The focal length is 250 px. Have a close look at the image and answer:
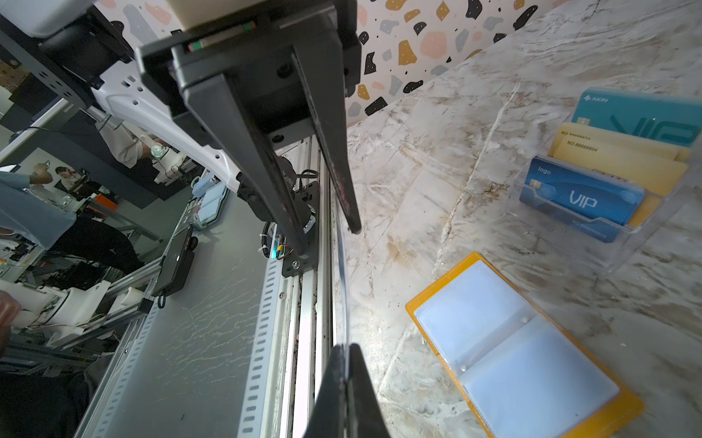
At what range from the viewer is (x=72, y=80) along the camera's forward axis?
10.98 inches

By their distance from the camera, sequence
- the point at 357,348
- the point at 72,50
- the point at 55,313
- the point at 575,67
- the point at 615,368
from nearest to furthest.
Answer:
the point at 357,348 < the point at 615,368 < the point at 72,50 < the point at 575,67 < the point at 55,313

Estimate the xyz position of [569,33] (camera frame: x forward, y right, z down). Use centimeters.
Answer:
(41.1, 36.1, -28.6)

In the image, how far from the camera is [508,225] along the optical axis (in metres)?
0.293

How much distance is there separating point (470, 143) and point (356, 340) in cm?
32.0

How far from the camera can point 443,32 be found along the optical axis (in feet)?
1.767

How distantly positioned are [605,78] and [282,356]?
561 mm

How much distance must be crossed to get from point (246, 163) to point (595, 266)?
1.012ft

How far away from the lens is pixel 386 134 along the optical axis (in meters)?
0.512

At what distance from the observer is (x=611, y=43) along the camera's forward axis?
0.362 meters

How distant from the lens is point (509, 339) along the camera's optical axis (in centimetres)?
23.0

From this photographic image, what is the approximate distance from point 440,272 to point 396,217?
4.18 inches

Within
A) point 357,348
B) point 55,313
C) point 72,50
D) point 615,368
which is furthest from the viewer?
point 55,313

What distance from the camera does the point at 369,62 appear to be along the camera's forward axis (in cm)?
57.4

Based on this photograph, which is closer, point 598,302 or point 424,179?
point 598,302

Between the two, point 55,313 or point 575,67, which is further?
point 55,313

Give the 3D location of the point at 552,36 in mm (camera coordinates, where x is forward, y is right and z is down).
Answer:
(426, 345, -293)

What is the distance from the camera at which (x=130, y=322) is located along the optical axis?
0.602 m

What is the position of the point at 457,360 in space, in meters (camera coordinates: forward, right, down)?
(0.238, 0.101, 0.126)

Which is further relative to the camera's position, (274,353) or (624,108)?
(274,353)

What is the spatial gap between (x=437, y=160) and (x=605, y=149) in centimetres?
19.9

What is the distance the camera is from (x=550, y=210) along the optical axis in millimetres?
264

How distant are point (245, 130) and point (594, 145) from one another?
12.03 inches
